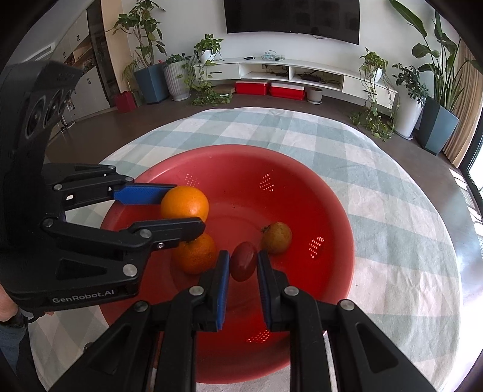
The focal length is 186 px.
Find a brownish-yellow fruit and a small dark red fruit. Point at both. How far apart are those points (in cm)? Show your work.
Brownish-yellow fruit: at (276, 237), depth ~ 14.9 cm
Small dark red fruit: at (243, 264), depth ~ 11.4 cm
Gap across the image ~ 3.0 cm
Depth gap = 14.9 - 11.4 = 3.5 cm
Straight-line distance = sqrt(gap across the image**2 + depth gap**2) = sqrt(3.0**2 + 3.5**2) = 4.6 cm
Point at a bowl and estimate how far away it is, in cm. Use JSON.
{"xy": [332, 211], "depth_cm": 12.5}
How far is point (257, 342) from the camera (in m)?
0.09
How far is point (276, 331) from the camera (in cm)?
6.5
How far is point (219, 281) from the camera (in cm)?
8.7
